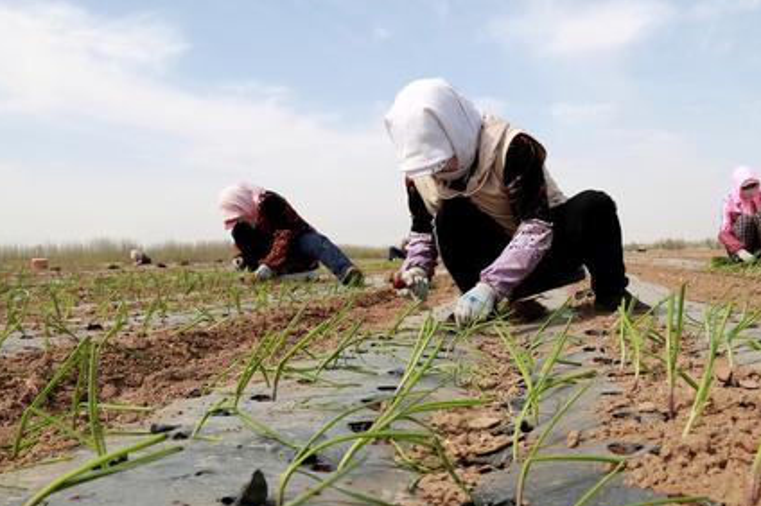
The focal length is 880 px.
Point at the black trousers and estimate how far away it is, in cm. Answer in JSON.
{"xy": [560, 261], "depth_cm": 284.3}
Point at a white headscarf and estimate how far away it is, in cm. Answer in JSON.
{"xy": [433, 126], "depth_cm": 245.1}
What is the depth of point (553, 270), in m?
2.854
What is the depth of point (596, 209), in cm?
276.3
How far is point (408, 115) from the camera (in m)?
2.453
